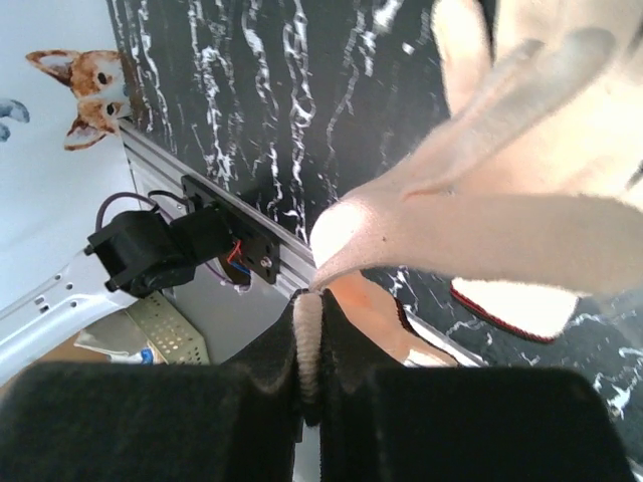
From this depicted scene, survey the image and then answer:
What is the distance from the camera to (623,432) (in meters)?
0.24

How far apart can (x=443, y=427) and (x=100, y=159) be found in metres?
0.76

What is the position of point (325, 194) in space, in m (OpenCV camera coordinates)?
(0.002, -0.045, 0.351)

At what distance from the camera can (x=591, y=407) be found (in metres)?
0.03

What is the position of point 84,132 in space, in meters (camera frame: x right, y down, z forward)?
(-0.379, -0.181, 0.622)

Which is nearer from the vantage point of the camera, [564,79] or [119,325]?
[564,79]

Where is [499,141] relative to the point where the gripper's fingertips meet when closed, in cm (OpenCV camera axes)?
(9.6, -7.5, 5.8)

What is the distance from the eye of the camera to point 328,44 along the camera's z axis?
0.28 metres

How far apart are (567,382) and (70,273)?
1.476 feet

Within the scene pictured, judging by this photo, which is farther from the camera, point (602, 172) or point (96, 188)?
point (96, 188)

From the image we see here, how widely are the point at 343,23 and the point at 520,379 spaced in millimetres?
284

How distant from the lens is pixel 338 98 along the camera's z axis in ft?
0.97

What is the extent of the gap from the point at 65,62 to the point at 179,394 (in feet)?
2.28

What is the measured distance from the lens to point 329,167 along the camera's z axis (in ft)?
1.09

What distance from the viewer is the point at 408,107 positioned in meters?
0.26

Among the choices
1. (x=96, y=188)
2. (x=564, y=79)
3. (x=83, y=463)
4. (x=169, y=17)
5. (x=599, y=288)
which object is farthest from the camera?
(x=96, y=188)

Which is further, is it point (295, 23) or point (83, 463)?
point (295, 23)

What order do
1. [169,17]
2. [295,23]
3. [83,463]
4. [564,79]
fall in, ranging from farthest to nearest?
[169,17]
[295,23]
[564,79]
[83,463]

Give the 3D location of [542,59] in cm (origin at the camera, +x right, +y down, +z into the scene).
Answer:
(10.5, -8.8, 18.5)

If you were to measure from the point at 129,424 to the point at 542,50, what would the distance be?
0.22 metres

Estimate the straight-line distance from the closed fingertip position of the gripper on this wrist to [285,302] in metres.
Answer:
0.34

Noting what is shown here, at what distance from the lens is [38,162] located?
1.955 feet

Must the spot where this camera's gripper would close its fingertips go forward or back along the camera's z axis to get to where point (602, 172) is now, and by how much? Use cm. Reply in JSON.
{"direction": "forward", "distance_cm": 3.5}

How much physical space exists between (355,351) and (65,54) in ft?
2.20

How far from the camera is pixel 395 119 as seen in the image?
0.877 ft

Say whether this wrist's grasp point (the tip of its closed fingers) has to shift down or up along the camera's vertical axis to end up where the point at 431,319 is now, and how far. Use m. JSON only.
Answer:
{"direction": "down", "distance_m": 0.041}

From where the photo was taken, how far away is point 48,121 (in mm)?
581
